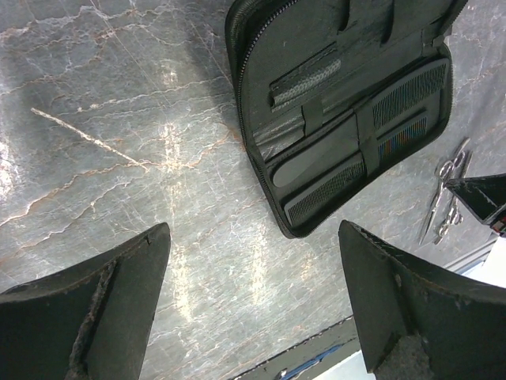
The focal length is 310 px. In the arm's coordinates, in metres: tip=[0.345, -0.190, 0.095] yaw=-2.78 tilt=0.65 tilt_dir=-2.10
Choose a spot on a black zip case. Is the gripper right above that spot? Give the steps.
Black zip case: at (343, 82)
Spot straight below the gripper: (191, 168)
Offset right in the picture ~ 0.122 m
Offset up in the picture ~ 0.048 m
Picture right, in the arm's axes = (cos(yaw), sin(yaw)) = (cos(-2.78), sin(-2.78)) = (-0.935, -0.354)
Picture up, in the arm's axes = (-sin(yaw), cos(yaw)) = (0.354, -0.935)
Move = offset right * picture right + offset up * picture up = 0.122 * (-0.935, -0.354) + 0.048 * (0.354, -0.935) = (-0.097, -0.088) m
New position = tip + move = (0.345, -0.190) + (-0.097, -0.088) = (0.248, -0.278) m
Length of the move = sqrt((-0.097)**2 + (-0.088)**2) = 0.131 m
Lined up (within 0.02 m)? 0.131 >= 0.02, so no
